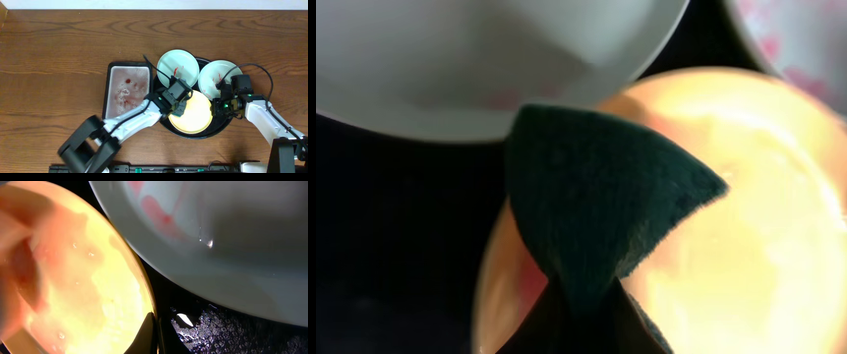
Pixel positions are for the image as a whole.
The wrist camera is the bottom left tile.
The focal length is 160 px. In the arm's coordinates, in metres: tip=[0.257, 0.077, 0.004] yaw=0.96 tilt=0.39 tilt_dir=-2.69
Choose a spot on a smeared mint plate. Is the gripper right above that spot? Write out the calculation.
Smeared mint plate: pixel (231, 243)
Going straight down, the gripper lands at: (160, 310)
Error right in the picture ≈ 0.039 m
Error up in the picture ≈ 0.048 m
Picture right, in the arm's axes = (cos(yaw), sin(yaw)) = (cos(0.96), sin(0.96)) = (0.574, 0.819)
Picture up, in the arm's axes = (-sin(yaw), cos(yaw)) = (-0.819, 0.574)
Move = error right * picture right + error up * picture up = 0.039 * (0.574, 0.819) + 0.048 * (-0.819, 0.574) = (-0.017, 0.059) m
New position = tip + move = (0.257, 0.077) + (-0.017, 0.059) = (0.240, 0.136) m
Distance to move = sqrt((-0.017)^2 + 0.059^2) = 0.061 m
Lined up (within 0.02 m)? 0.061 >= 0.02, so no
